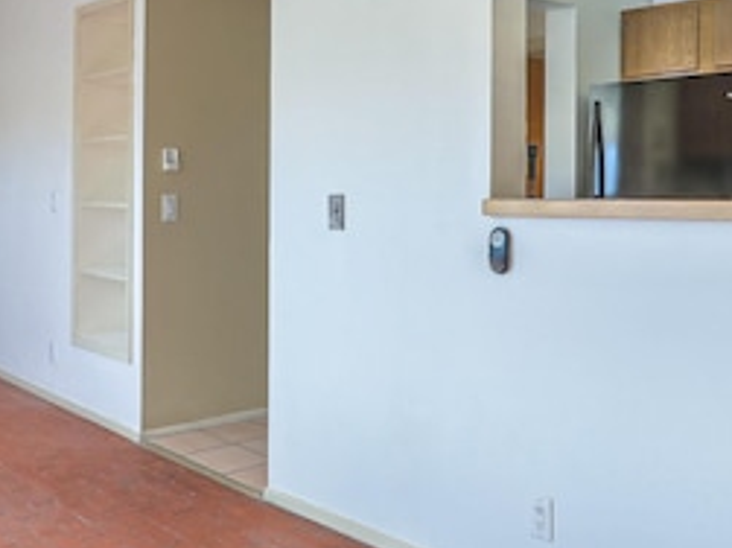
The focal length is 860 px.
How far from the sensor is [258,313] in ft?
15.0

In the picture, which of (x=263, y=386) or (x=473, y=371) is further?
(x=263, y=386)

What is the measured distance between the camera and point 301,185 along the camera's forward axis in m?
3.24

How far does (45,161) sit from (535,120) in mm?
3442

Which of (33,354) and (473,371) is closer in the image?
(473,371)

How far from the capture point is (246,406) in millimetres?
4573

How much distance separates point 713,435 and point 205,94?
9.47 feet

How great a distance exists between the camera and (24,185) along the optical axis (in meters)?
5.02

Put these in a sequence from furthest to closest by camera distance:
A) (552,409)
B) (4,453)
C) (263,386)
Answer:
1. (263,386)
2. (4,453)
3. (552,409)

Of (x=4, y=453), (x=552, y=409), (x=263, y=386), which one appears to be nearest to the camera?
(x=552, y=409)

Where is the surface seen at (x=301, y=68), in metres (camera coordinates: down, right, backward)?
(-0.78, -0.25, -3.19)

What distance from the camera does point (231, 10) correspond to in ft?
14.1

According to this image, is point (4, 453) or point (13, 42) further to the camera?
point (13, 42)

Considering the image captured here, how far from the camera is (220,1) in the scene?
424cm

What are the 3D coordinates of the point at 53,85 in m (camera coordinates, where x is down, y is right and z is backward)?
(-1.08, -1.79, -4.68)

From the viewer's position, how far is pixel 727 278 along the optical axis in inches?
86.7

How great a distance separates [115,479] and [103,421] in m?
0.83

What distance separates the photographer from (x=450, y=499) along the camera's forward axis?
2.83 meters

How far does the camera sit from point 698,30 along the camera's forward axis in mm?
4748

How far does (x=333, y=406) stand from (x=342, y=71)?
1.21m

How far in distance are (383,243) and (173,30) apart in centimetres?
183

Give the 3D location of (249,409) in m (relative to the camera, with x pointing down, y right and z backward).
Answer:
(0.70, -0.64, -4.59)

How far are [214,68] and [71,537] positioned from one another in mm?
2347
